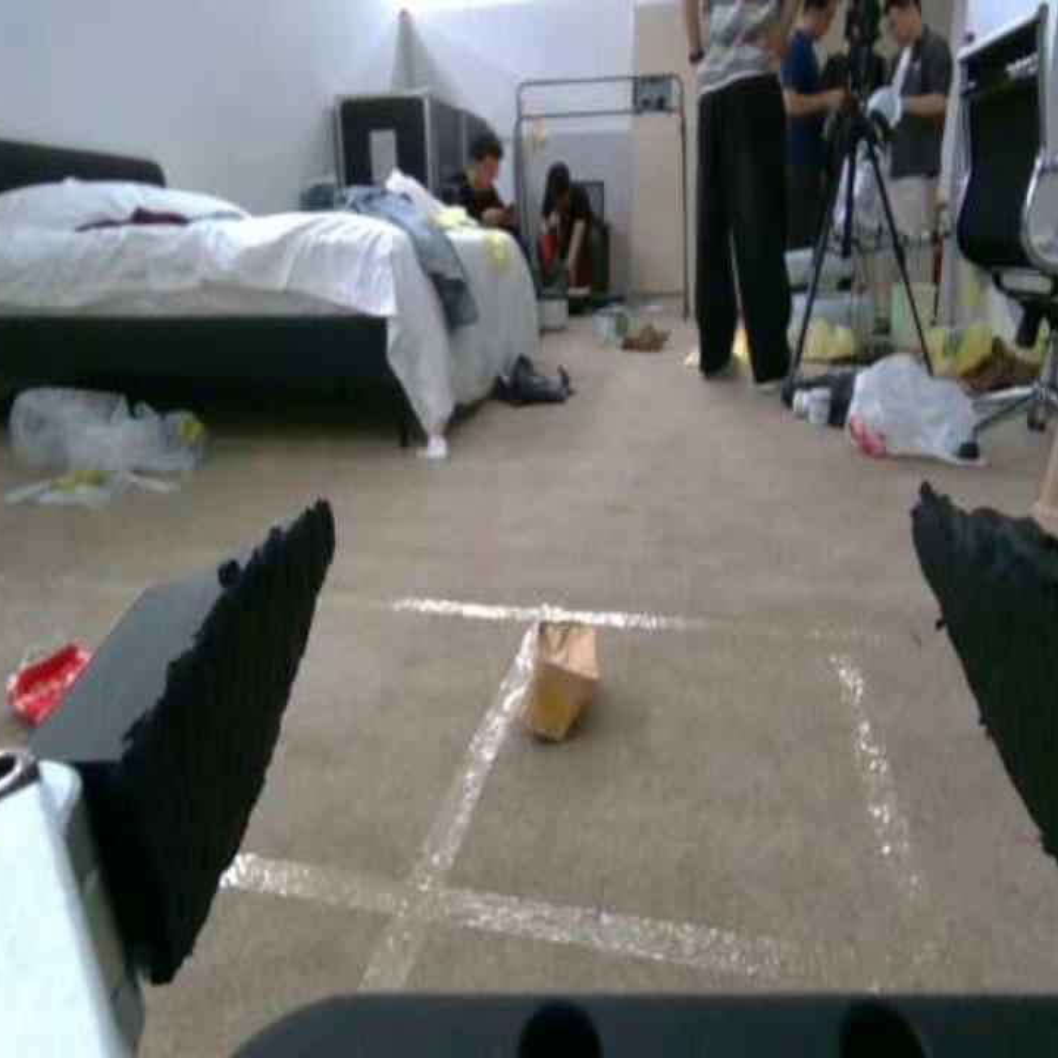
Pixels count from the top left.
Question: how wide the brown paper bag at pixel <562, 688> is?
Answer: ~8.8 centimeters

Question: What's the camera's distance to the brown paper bag at pixel <562, 688>?
Answer: ~97.9 centimeters

